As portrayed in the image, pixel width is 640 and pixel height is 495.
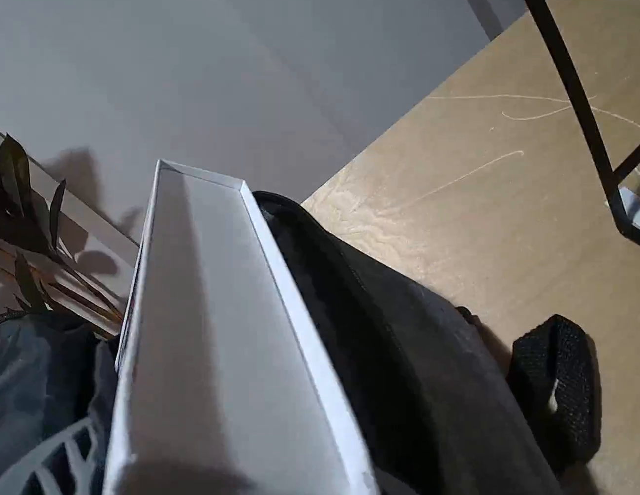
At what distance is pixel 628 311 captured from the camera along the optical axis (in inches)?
8.93

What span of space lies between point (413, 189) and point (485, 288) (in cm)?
11.8

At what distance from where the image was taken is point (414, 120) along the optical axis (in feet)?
1.429

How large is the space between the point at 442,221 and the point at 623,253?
0.117m

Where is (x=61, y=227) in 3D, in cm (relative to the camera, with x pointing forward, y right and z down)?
(135.8, -77.9, -7.7)

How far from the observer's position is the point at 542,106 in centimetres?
35.0

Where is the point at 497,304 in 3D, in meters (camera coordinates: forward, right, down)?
(0.272, 0.096, 0.030)

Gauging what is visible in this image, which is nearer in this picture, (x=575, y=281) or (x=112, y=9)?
(x=575, y=281)

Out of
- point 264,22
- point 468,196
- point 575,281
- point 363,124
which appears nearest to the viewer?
point 575,281

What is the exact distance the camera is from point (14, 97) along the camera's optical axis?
4.341ft

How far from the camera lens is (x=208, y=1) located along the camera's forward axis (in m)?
1.406

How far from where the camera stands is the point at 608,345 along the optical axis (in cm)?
22.2

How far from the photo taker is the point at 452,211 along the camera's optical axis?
0.340 m

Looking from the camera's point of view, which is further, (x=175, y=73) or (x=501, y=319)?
(x=175, y=73)

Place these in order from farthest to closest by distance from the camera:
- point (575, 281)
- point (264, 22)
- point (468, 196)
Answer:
1. point (264, 22)
2. point (468, 196)
3. point (575, 281)

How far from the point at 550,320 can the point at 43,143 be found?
1574mm

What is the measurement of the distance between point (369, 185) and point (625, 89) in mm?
191

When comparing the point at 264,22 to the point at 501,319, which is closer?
the point at 501,319

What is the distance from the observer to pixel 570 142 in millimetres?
315

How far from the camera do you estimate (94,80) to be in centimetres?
139.0

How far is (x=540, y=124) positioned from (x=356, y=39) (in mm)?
1182

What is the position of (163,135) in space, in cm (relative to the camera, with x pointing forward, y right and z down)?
(153.5, -49.5, -37.9)

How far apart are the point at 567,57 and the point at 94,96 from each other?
59.04 inches
